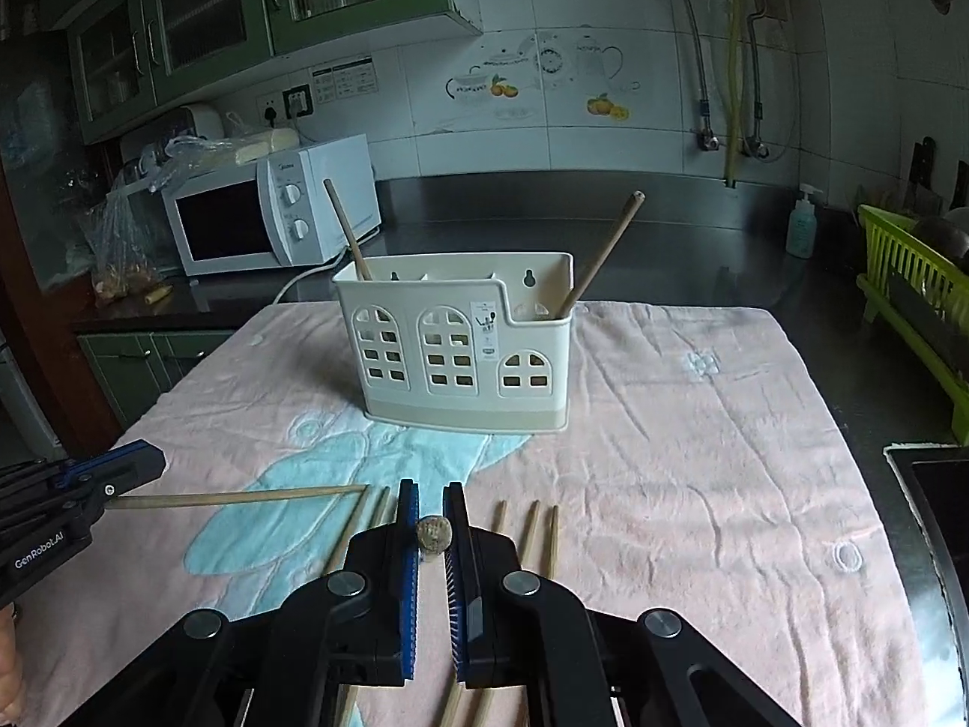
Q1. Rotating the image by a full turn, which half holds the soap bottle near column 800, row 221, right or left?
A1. Right

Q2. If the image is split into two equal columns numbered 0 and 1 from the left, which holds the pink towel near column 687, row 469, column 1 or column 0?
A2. Column 1

